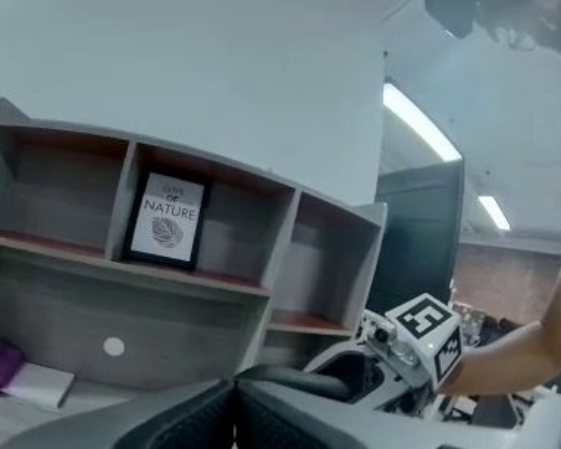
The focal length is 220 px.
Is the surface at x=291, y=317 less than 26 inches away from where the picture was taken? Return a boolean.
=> true
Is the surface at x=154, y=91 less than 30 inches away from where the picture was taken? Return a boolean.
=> true
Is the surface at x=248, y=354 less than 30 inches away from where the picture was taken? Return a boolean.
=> true
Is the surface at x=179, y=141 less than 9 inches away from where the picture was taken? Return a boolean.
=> false
